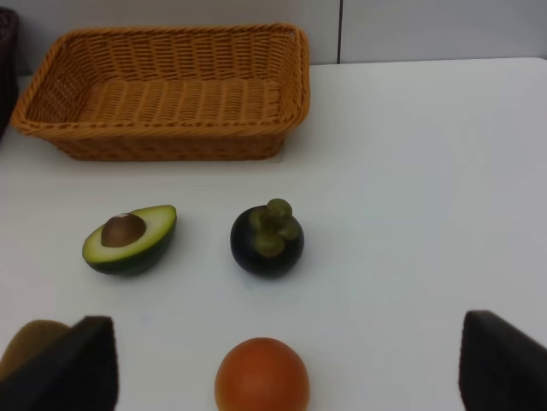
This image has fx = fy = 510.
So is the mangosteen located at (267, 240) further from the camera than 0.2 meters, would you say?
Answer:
yes
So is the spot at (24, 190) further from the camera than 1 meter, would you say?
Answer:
no
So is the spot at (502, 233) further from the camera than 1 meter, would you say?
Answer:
no
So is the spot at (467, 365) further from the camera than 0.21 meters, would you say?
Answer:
no
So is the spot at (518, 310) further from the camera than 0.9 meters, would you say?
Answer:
no
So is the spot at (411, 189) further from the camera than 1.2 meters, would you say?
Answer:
no
